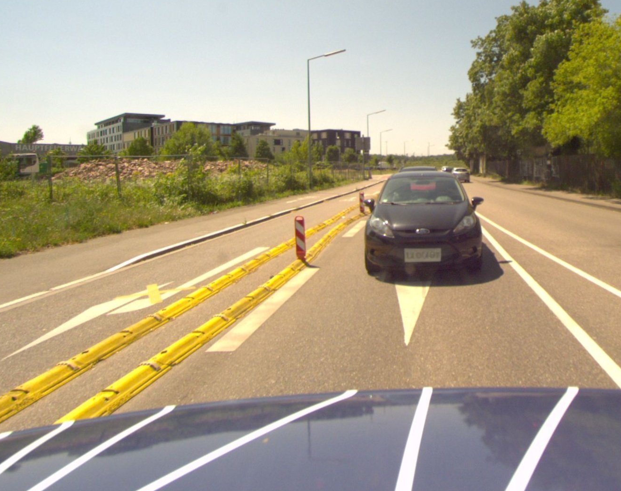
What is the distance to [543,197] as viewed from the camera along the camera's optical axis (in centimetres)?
1991

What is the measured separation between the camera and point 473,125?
3672cm

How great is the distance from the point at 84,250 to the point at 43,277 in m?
2.25

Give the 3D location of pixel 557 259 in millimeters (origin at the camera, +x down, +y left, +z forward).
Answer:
(326, -4278, 6819)

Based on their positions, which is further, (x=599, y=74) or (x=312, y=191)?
(x=312, y=191)

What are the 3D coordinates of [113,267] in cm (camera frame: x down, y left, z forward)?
(28, 317, 871)

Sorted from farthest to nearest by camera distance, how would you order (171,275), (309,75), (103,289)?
(309,75), (171,275), (103,289)

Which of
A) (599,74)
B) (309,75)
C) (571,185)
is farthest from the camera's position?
(309,75)

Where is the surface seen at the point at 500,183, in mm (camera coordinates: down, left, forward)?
(-4868, -15622, 32753)

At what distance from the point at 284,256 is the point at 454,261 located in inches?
159

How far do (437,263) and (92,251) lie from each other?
777cm

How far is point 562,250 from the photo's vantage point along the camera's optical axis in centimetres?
750

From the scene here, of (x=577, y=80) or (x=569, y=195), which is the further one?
(x=569, y=195)

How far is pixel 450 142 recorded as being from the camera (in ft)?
212

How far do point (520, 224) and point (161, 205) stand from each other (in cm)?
1177

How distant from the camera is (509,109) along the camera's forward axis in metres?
26.2

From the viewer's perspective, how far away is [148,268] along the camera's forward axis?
8.72 meters

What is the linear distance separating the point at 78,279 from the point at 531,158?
28.4 meters

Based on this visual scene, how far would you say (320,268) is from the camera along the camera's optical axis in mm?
7588

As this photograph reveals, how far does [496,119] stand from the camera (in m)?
24.6

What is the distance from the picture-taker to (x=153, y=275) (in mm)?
8135

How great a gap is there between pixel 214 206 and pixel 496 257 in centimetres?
1243

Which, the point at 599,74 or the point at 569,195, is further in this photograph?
the point at 569,195
